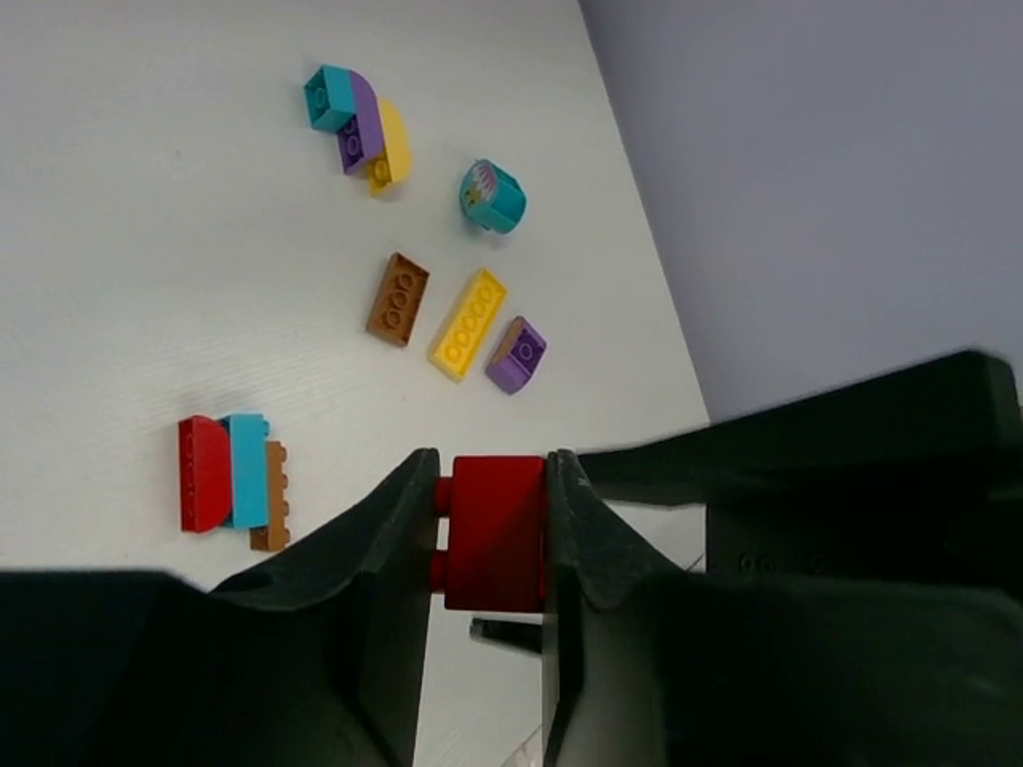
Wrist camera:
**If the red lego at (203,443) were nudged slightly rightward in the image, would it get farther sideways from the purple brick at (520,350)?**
No

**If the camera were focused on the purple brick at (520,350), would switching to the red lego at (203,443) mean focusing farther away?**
No

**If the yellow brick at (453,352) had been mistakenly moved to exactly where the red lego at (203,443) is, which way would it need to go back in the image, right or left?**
Right

